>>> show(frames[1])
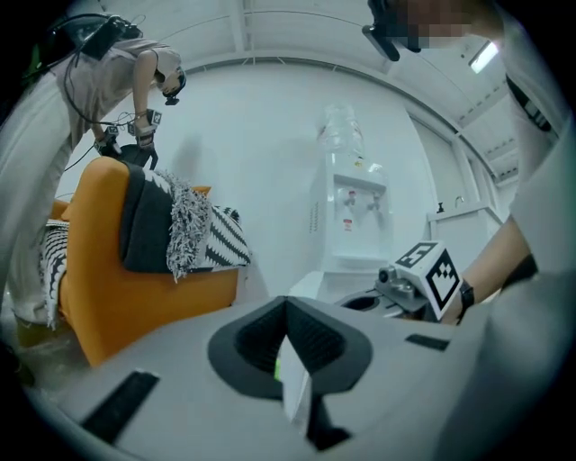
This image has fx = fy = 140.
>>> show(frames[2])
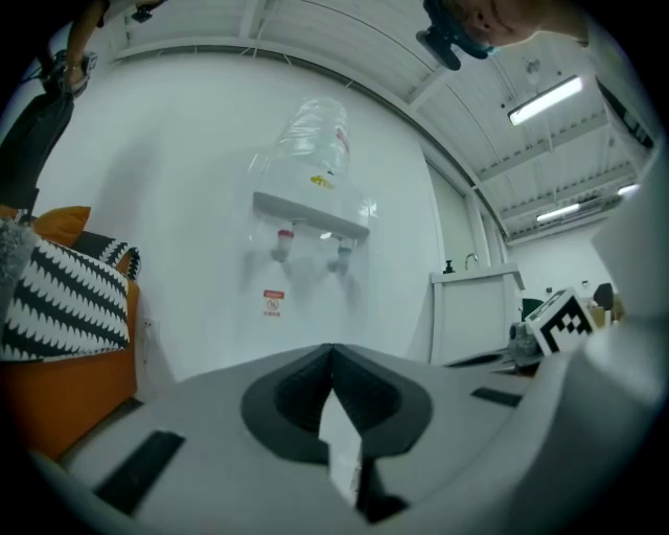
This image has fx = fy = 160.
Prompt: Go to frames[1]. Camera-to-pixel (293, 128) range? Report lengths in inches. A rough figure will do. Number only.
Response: 34

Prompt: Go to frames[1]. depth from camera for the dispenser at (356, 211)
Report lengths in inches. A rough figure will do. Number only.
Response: 19

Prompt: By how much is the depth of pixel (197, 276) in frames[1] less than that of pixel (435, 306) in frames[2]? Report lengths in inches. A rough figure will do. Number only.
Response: 21

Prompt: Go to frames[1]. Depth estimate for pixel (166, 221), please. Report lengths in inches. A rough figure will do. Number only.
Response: 7

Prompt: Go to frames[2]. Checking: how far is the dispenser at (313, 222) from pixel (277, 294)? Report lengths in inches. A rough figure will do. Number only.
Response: 6

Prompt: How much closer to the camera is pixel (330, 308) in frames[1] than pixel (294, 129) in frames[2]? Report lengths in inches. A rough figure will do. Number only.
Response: 11

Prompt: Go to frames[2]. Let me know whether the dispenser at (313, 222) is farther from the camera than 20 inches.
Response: No.

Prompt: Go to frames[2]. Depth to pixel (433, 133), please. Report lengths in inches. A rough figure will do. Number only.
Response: 58

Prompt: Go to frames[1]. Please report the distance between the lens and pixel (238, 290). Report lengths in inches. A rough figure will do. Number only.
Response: 27

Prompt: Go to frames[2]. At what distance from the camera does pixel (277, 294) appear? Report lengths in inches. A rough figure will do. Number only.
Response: 10

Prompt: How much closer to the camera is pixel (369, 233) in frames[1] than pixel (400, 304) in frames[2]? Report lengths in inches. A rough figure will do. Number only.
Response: 10

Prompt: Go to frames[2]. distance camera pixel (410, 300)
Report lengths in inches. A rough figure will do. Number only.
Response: 31

